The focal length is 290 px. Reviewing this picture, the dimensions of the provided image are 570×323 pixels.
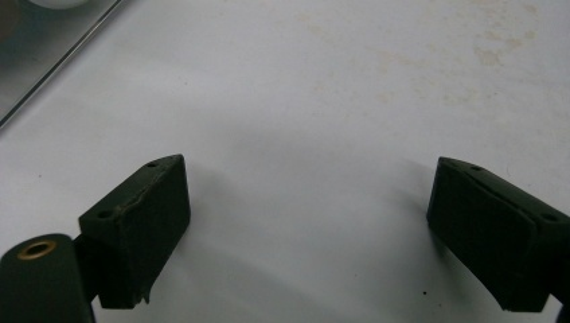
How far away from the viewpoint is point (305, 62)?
0.16 m

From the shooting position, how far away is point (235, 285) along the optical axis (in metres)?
0.12

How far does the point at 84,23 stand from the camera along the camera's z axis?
7.13 inches

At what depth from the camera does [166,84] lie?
0.16 meters

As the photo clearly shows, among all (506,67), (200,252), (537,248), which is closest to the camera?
(537,248)

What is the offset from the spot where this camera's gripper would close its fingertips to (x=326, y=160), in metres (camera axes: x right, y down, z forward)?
(0.011, -0.007, 0.029)

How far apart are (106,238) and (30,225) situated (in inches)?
4.24

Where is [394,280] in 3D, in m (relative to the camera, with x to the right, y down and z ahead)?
(0.046, 0.050, 0.121)

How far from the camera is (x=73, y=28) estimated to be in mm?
180

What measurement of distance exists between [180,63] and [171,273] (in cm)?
11.3

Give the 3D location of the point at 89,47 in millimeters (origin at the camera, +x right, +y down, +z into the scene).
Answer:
(-118, -69, 176)

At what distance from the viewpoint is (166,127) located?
0.503ft

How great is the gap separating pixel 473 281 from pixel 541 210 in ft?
0.20

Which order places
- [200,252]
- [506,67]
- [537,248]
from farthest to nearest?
[506,67] → [200,252] → [537,248]

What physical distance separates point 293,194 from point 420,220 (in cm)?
5.7

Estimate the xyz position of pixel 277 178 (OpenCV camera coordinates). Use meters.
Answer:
(-0.003, 0.008, 0.140)

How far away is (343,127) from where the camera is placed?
0.485 feet

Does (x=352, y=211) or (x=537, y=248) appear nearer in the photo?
(x=537, y=248)

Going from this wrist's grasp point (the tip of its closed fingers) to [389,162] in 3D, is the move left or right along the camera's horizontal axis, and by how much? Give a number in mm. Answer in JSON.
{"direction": "right", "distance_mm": 41}

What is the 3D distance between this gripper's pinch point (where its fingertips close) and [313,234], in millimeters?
31

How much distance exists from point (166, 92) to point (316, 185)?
0.10m

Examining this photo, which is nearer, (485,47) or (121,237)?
(121,237)

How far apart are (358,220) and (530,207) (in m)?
0.07

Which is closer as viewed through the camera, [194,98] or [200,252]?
[200,252]

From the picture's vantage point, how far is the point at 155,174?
85 mm

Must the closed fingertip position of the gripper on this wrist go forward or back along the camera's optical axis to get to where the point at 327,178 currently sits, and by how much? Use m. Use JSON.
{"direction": "forward", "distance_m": 0.026}

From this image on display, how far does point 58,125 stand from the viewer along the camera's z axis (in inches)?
6.17
